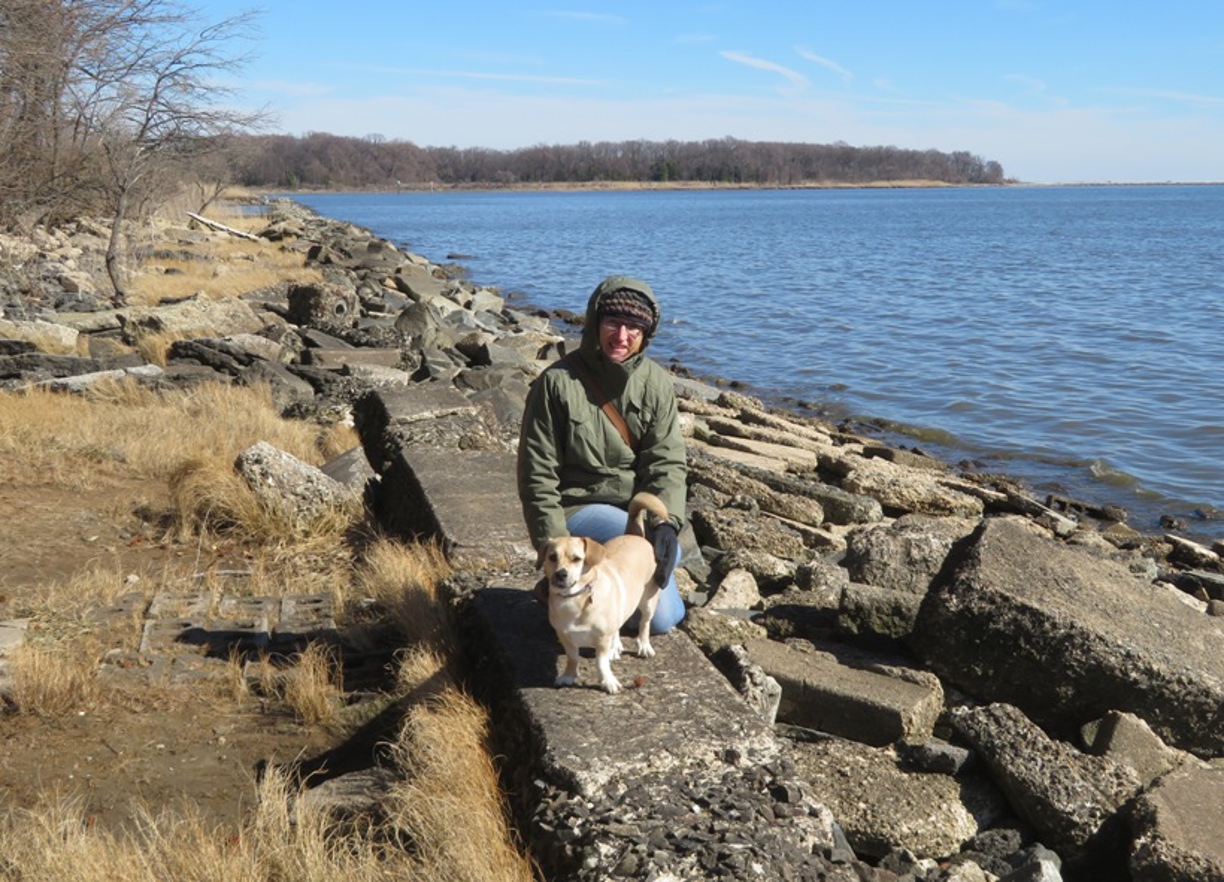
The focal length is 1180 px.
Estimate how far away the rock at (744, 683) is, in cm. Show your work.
Edge pixels: (717, 649), (778, 713)
Physical size ≈ 36.4 cm
Size in pixels = √((778 − 717)² + (713 − 649)²) = 88 px
Depth = focal length × physical size / size in pixels = 1180 × 36.4 / 88 = 488.1 cm
